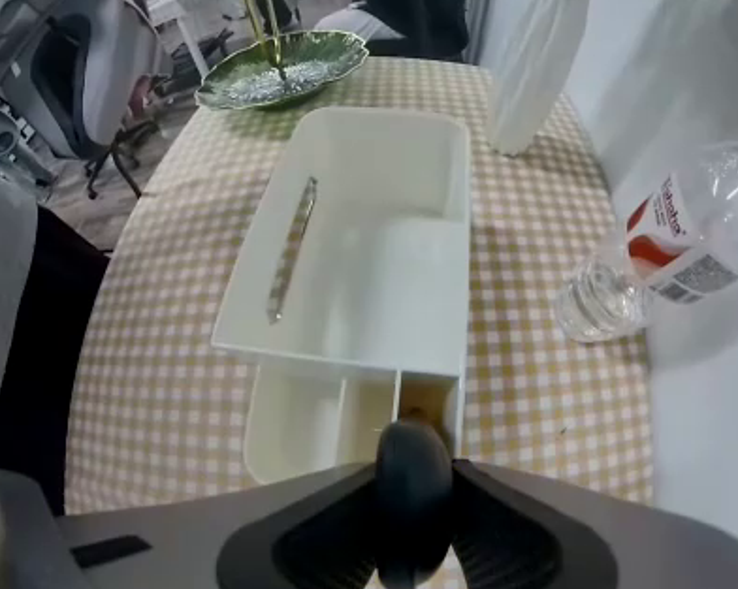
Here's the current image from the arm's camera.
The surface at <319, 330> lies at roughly 23.3 centimetres from the camera.
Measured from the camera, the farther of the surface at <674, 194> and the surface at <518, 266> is the surface at <518, 266>.
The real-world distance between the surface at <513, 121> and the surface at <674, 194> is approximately 21.5 centimetres.
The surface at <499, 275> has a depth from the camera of 24.1 centimetres.
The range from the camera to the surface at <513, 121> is 25.8 centimetres.
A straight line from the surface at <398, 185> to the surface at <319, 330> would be 14.3 centimetres long.
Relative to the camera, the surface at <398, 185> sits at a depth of 24.8 centimetres.
